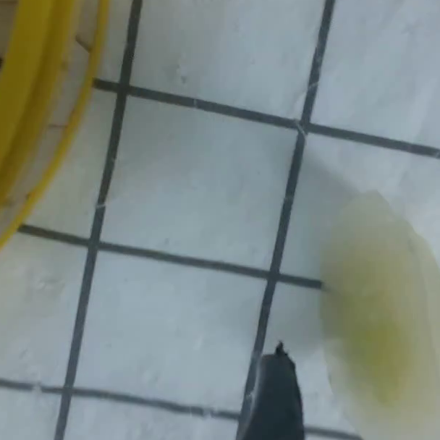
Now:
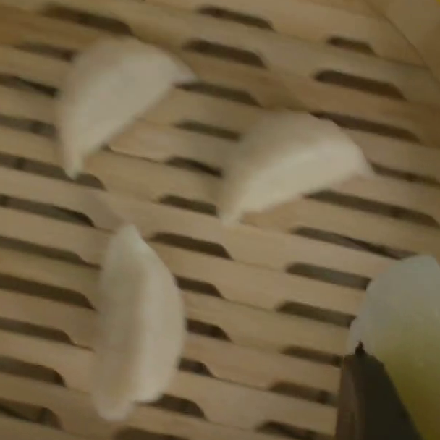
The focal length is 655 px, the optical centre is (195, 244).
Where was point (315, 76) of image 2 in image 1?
out of view
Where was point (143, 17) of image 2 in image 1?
out of view
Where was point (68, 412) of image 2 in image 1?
out of view
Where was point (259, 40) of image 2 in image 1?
out of view
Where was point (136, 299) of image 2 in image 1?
out of view
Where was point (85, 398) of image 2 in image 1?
out of view
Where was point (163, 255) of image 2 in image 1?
out of view
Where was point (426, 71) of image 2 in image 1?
out of view
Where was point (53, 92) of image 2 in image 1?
out of view
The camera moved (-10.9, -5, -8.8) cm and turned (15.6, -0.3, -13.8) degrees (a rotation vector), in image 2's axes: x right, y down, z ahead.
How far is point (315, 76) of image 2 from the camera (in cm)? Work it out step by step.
Match in image 1: out of view, so can't triangulate
Depth by eye ≈ 24.7 cm
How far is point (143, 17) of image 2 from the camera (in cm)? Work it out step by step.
Match in image 1: out of view, so can't triangulate
Depth by eye ≈ 24.6 cm
